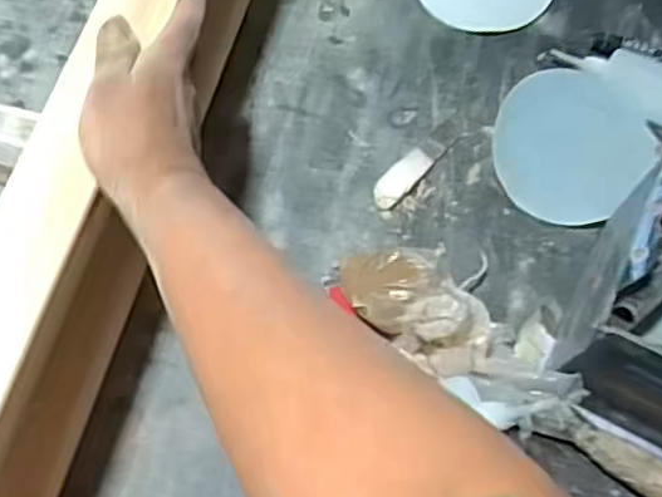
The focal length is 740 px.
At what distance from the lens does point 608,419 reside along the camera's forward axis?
1.544 ft

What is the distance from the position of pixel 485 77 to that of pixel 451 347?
23.7 centimetres

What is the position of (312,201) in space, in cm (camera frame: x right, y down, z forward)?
(-1.4, -3.4, 52.9)

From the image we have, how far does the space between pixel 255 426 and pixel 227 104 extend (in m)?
0.34

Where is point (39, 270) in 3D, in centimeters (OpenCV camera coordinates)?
(-14.1, 1.1, 35.5)

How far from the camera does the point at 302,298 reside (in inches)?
11.00

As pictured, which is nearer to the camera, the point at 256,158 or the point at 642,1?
the point at 256,158

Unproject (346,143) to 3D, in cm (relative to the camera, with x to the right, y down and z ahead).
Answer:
(1.1, -7.7, 54.9)

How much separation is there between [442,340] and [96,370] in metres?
0.22

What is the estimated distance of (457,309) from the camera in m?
0.45

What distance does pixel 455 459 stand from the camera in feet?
0.75

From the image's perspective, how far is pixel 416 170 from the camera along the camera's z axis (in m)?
0.54

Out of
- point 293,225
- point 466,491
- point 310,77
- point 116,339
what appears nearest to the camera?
point 466,491

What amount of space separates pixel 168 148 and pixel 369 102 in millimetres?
243

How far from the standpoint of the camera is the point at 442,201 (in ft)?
1.76

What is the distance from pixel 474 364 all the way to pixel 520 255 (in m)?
0.11

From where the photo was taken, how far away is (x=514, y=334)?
0.48 metres

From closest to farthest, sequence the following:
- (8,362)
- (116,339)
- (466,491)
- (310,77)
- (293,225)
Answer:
(466,491), (8,362), (116,339), (293,225), (310,77)

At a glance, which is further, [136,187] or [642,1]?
[642,1]

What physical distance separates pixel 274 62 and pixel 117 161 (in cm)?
25.7

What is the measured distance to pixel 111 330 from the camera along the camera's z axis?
467mm

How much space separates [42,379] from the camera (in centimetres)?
43.7

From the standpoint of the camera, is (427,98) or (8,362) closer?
(8,362)
